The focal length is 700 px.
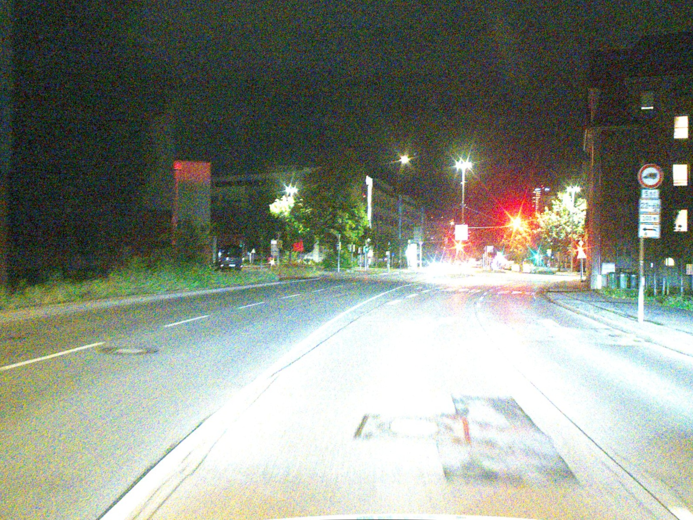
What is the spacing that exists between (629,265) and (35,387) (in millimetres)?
41646

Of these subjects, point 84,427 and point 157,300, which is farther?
point 157,300

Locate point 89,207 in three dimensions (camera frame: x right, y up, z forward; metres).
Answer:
(-12.66, 2.48, 34.98)

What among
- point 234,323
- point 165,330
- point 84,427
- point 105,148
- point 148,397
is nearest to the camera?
point 84,427

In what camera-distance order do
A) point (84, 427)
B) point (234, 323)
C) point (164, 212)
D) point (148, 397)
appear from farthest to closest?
1. point (164, 212)
2. point (234, 323)
3. point (148, 397)
4. point (84, 427)

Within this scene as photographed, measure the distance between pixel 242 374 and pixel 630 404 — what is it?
4922mm

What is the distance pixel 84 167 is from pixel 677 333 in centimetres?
2763

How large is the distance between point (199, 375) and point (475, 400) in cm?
364

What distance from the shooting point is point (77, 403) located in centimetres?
743

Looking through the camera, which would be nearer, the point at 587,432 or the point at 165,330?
the point at 587,432

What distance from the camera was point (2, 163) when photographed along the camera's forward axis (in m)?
26.0

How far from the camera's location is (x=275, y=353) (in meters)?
11.8

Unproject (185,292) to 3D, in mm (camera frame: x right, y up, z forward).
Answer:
(-6140, -1185, 26952)

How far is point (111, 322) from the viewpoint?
1609 centimetres

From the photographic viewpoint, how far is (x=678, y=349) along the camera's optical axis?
42.7 feet

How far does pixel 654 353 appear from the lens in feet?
41.1

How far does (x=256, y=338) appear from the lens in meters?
14.0

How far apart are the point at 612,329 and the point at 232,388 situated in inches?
467

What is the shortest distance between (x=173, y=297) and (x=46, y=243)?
69.2 feet

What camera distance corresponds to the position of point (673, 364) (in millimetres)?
11063

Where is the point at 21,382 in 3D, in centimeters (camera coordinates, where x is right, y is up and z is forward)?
(-392, -141, 863)

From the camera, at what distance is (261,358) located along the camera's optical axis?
437 inches

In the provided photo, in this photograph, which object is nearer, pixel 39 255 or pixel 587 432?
pixel 587 432
